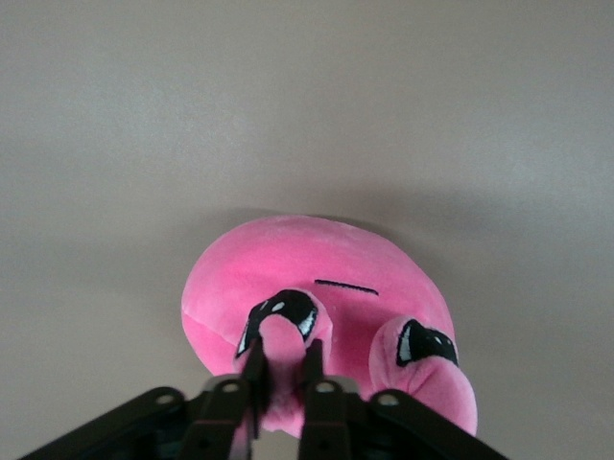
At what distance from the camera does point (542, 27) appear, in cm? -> 29.1
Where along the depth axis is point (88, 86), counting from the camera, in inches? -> 11.4
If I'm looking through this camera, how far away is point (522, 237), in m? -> 0.322
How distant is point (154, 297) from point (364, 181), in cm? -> 20.7
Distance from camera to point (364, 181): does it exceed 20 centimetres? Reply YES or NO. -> YES
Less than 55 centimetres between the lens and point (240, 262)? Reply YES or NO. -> YES
